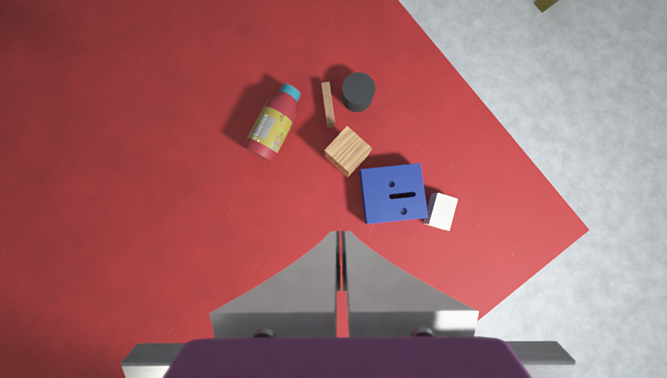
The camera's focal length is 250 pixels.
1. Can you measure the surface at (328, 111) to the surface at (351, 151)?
0.082 metres
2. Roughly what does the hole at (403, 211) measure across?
0.011 metres
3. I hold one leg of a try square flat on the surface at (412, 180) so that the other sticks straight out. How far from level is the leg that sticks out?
90 deg
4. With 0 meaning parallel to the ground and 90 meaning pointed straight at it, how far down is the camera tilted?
85 deg
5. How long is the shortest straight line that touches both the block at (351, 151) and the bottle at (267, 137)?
0.065 metres
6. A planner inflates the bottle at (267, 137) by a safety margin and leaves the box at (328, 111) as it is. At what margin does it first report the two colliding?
0.033 metres
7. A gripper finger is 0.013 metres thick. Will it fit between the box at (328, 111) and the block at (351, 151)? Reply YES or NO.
YES
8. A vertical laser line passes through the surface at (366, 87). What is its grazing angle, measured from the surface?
90 deg
